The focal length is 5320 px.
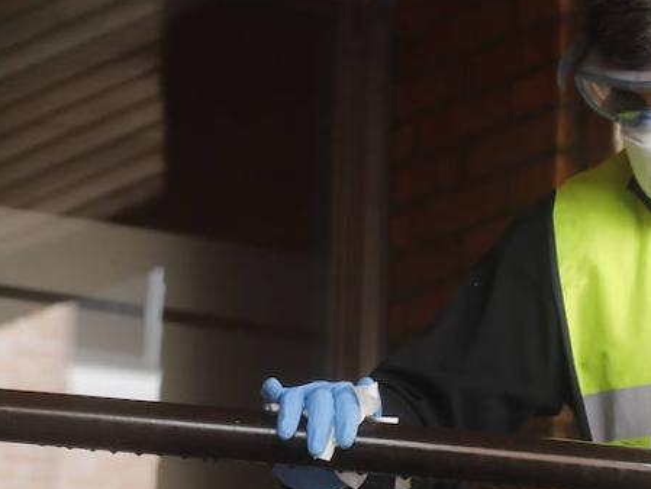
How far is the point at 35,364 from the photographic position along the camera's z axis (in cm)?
1277

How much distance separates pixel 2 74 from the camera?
13060mm

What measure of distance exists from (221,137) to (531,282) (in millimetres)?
6303

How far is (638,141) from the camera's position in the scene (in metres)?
7.01

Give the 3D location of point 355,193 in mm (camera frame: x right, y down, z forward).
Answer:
(77, -129, 13494)

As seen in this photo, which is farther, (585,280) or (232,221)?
(232,221)

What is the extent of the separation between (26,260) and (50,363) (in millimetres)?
267

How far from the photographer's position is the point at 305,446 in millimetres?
5505

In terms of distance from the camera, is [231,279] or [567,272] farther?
[231,279]

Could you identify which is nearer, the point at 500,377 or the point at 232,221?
the point at 500,377

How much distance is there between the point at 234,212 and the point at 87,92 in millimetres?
501

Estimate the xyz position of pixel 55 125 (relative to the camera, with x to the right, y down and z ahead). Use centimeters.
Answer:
(-66, -29, 1313)

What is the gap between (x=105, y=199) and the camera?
13155 mm

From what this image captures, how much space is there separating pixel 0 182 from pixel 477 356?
6033mm

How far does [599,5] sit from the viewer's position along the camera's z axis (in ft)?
23.0

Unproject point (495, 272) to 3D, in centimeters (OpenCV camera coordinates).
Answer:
(23, 4, 718)

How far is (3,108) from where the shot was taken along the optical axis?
1303cm

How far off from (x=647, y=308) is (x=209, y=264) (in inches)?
249

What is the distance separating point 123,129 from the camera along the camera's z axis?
13256 mm

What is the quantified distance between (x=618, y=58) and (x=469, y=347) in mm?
427

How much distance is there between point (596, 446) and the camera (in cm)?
555
